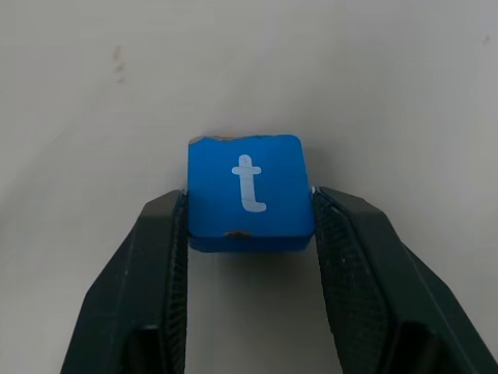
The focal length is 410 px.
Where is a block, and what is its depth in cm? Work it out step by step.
Position in the image: (247, 182)
Edges: (187, 193), (310, 193)
Apparent size = 310 - 187 = 123 px
True size ≈ 2.9 cm
Distance = focal length × true size / apparent size = 410 × 2.9 / 123 = 9.7 cm
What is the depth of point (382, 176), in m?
0.120
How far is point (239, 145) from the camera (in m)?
0.106
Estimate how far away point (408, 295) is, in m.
0.061
